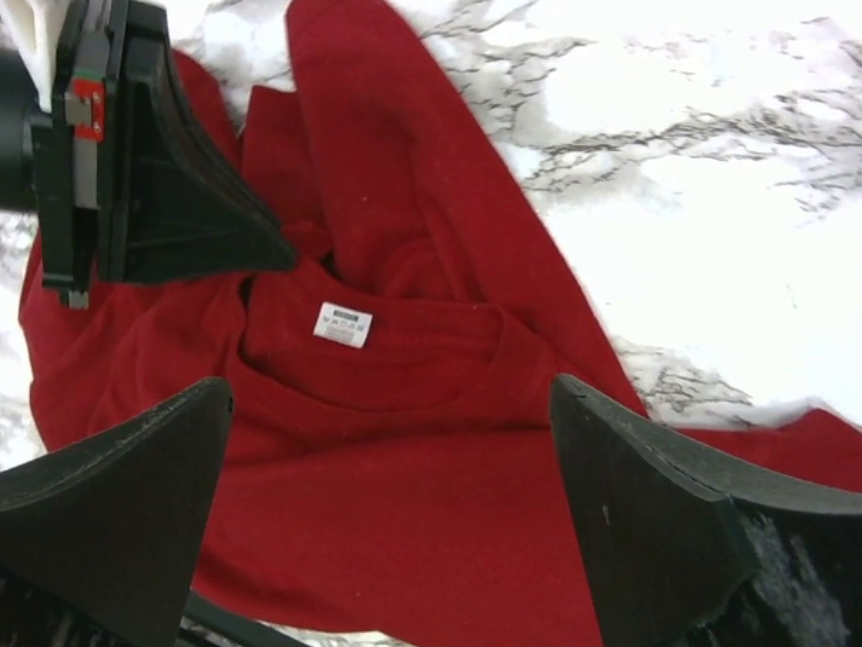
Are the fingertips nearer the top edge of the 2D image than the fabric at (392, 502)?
yes
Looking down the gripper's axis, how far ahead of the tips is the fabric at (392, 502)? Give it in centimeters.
2.4 cm
